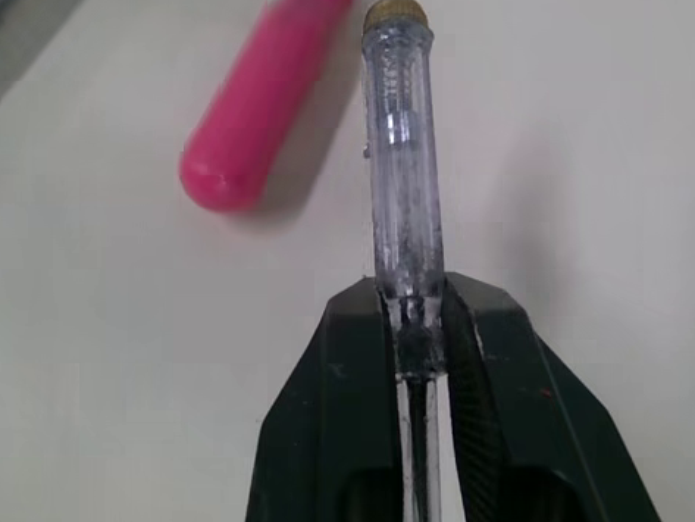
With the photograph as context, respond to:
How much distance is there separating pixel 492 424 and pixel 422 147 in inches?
2.07

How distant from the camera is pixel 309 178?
16.3 centimetres

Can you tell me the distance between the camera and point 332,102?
0.557 ft

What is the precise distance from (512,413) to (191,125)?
0.447ft

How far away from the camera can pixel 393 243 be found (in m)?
0.097

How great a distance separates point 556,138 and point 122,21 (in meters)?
0.138

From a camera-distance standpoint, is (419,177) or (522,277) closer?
(419,177)

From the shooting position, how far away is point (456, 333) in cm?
8.4

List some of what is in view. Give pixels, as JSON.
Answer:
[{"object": "clear-handled screwdriver", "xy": [401, 143]}]

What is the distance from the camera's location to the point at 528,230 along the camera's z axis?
15.7 centimetres

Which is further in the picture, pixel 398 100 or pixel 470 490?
pixel 398 100

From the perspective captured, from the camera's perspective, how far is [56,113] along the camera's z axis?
0.171 m

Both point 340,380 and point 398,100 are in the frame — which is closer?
point 340,380

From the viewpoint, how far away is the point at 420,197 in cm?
9.8

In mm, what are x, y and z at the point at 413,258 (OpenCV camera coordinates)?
(11, 0, 95)

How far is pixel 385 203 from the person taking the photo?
0.099 metres

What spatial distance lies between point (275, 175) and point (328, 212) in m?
0.019

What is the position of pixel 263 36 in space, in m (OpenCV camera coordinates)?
(-0.024, -0.063, 0.160)
